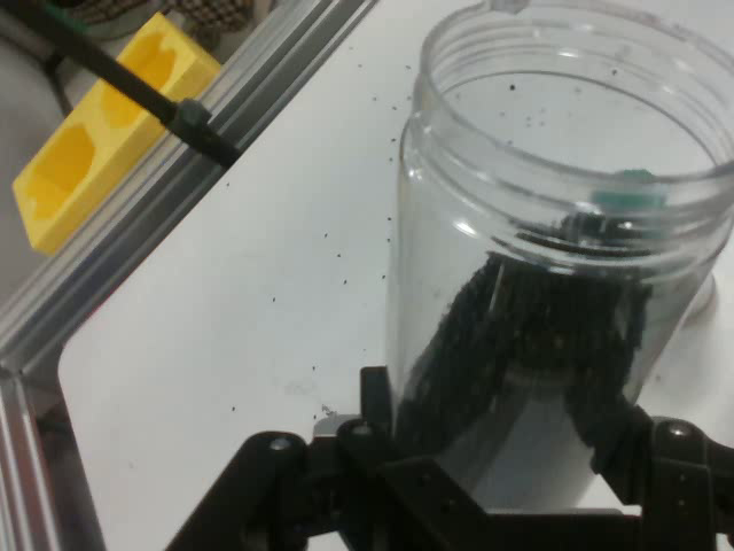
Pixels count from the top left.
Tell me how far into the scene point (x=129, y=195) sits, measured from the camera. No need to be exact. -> 79 centimetres.
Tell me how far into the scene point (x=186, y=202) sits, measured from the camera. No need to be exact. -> 81 centimetres.
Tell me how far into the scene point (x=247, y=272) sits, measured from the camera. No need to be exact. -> 58 centimetres.
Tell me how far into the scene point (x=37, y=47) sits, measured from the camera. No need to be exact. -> 219 centimetres.
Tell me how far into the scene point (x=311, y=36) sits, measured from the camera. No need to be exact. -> 76 centimetres.
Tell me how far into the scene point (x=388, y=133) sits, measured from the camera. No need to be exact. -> 55 centimetres.
